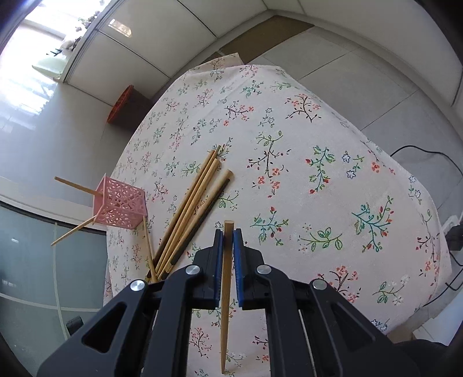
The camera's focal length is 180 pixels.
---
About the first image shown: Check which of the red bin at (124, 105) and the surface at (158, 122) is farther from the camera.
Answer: the red bin at (124, 105)
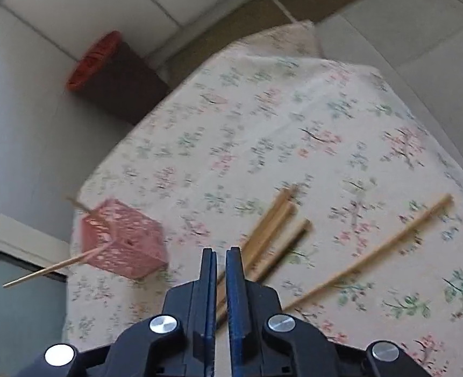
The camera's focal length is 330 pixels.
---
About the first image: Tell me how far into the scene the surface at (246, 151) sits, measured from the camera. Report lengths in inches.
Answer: 9.2 inches
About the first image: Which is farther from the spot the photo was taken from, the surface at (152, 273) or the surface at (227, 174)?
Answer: the surface at (152, 273)
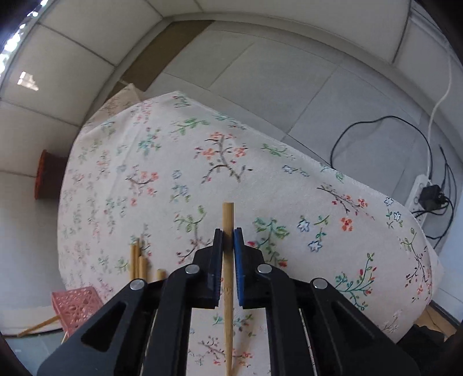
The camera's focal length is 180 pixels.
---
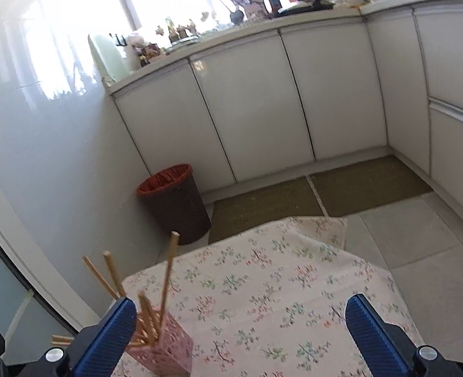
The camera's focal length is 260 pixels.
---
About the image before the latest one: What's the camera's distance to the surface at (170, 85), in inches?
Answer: 22.5 inches
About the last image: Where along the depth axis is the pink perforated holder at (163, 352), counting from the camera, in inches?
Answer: 12.0 inches
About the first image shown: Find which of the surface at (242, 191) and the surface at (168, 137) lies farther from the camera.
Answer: the surface at (168, 137)
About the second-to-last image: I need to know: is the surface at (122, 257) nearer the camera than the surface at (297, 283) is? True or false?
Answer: false
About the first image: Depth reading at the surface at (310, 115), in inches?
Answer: 7.4 inches
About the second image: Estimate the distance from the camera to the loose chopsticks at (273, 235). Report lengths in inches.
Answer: 14.6 inches
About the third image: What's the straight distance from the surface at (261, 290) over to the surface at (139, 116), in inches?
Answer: 9.9 inches
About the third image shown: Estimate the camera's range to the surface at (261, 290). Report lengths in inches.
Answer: 2.7 inches
